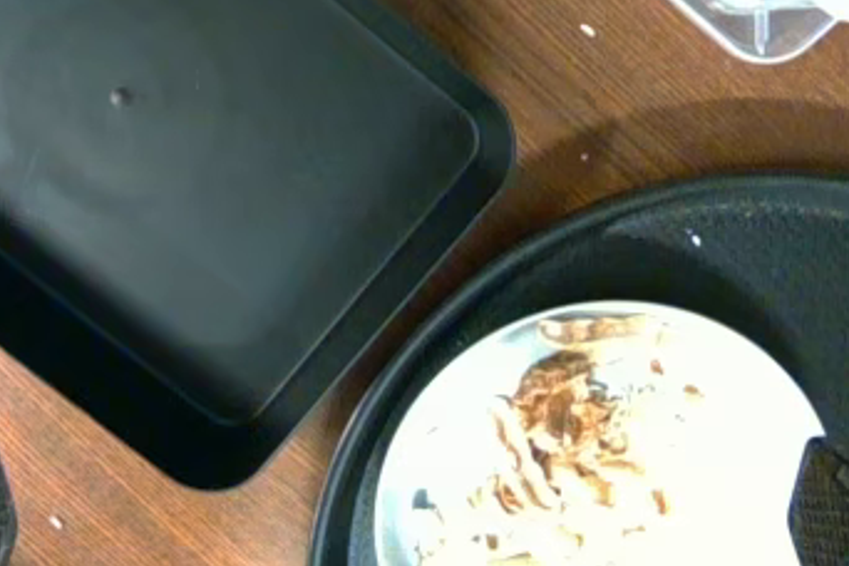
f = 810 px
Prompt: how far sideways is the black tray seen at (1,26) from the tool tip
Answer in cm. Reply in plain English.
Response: The side-to-side move that centers the gripper on the black tray seen at (1,26) is 16.4 centimeters to the left.

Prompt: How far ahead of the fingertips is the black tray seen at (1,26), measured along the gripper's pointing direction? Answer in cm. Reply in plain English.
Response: Depth-wise, along the approach, the black tray seen at (1,26) lies in front of the fingers by 24.9 centimeters.

